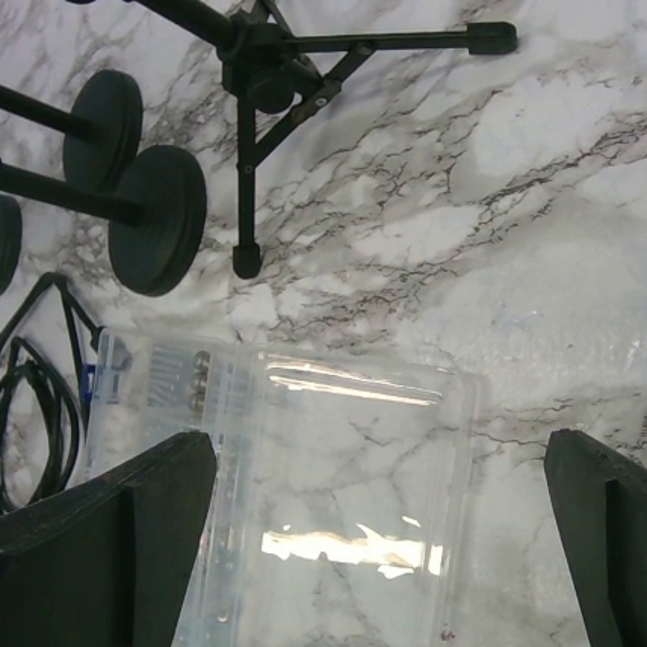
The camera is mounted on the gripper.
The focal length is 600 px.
### To back off from the tripod at (266, 71), should the gripper slide right or left?
right

### Is the straight-line separation between the clip stand at (154, 212) and the gripper's fingertips more than 700 millimetres? True or false?
false

### Toward the tripod at (266, 71): does the clip stand at (154, 212) go closer to the camera or farther from the camera?
closer

